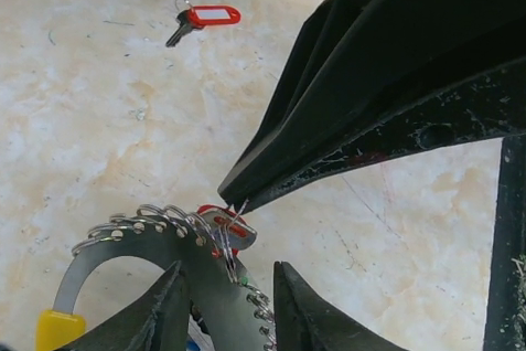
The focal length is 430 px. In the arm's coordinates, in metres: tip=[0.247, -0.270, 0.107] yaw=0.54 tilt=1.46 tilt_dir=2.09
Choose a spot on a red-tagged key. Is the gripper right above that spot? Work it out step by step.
Red-tagged key: at (203, 16)
Going straight down, the gripper lands at: (226, 294)
Offset right in the picture ≈ -0.015 m
Offset up in the picture ≈ 0.286 m
Picture right, in the arm's axes = (cos(yaw), sin(yaw)) = (cos(0.54), sin(0.54)) = (0.858, 0.514)
Picture up, in the arm's axes = (-sin(yaw), cos(yaw)) = (-0.514, 0.858)
Move = offset right * picture right + offset up * picture up = -0.015 * (0.858, 0.514) + 0.286 * (-0.514, 0.858) = (-0.160, 0.238) m
New position = tip + move = (0.247, -0.270) + (-0.160, 0.238) = (0.087, -0.032) m
Distance to move = sqrt((-0.160)^2 + 0.238^2) = 0.287 m
Lined up (within 0.02 m)? 0.287 >= 0.02, so no
